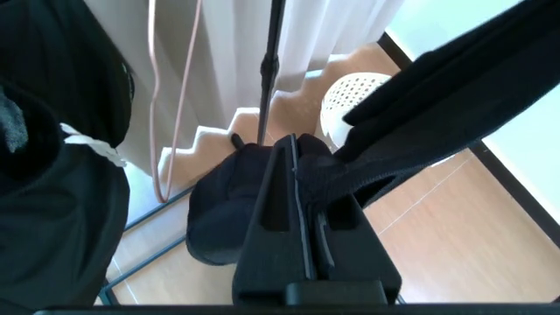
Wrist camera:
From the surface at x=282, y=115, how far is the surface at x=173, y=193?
0.61 m

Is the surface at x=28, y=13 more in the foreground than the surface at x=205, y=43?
yes

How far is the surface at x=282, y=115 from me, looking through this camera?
1.39 m

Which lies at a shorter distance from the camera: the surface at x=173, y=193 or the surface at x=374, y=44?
the surface at x=173, y=193

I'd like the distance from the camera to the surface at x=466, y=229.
1.30 m

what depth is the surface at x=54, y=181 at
0.39 m

